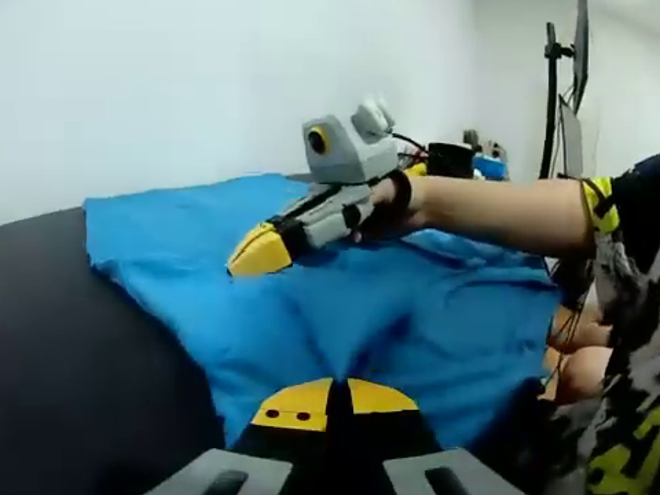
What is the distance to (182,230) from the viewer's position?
12.33 inches

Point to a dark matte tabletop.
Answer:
(25, 347)

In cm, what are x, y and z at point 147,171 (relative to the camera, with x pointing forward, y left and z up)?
(53.2, 39.9, 16.9)

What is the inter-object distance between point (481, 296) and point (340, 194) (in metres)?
0.151

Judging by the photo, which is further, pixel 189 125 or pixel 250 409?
pixel 189 125

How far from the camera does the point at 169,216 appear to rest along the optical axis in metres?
0.363

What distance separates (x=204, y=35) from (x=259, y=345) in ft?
2.315

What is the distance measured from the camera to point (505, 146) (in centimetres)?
192.9

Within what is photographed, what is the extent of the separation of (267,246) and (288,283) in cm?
3.9

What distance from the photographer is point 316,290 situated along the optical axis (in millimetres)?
196

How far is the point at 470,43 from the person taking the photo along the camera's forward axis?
163.3 centimetres

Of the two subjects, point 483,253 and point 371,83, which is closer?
point 483,253

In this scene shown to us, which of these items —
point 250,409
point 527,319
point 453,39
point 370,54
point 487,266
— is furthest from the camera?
point 453,39

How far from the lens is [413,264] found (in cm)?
26.3

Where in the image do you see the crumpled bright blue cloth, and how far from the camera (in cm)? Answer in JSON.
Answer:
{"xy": [340, 290], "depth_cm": 19.7}

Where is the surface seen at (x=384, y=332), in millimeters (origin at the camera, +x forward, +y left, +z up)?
(159, -31, -48)

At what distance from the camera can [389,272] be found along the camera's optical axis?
0.234 meters

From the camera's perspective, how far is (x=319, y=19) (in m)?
0.710

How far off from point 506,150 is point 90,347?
253.2cm
